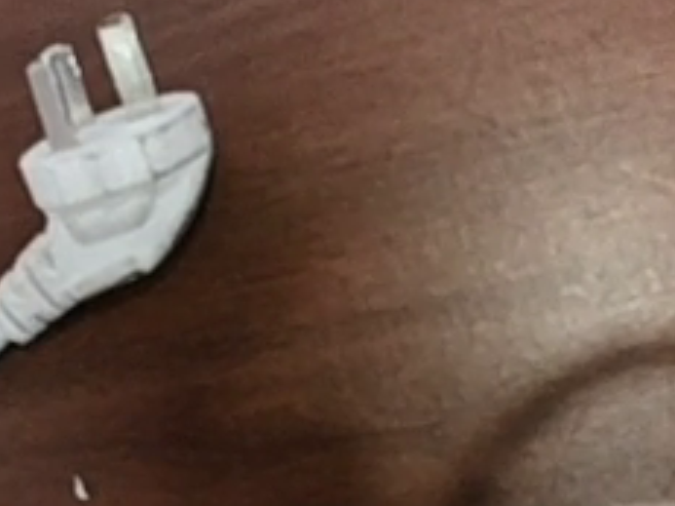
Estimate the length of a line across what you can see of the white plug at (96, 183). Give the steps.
Real size ≈ 3.3 cm
Opposite edges: (21, 170), (199, 201)
Size in the image = √((199 − 21)² + (201 − 170)²) = 181 px
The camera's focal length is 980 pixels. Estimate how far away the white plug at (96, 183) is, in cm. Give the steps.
Depth = focal length × real size / size in the image = 980 × 3.3 / 181 = 17.9 cm
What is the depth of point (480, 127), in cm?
18.7
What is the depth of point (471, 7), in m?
0.188
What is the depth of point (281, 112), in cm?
19.0
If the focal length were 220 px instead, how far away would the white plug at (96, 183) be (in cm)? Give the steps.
Depth = focal length × real size / size in the image = 220 × 3.3 / 181 = 4.0 cm
